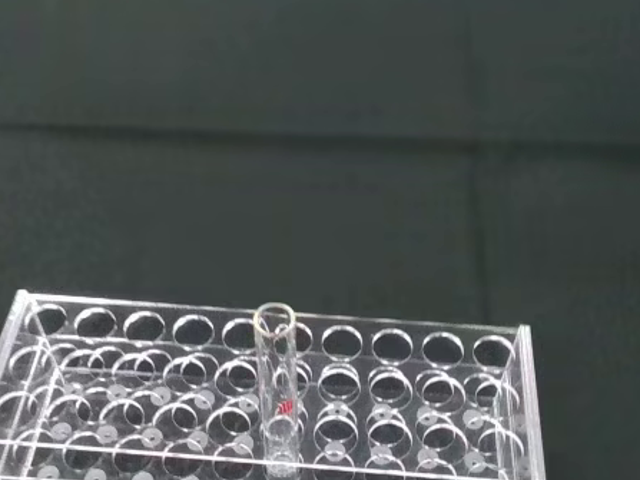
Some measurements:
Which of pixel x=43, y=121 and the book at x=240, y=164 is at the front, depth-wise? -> Not in frame
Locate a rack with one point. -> x=264, y=423
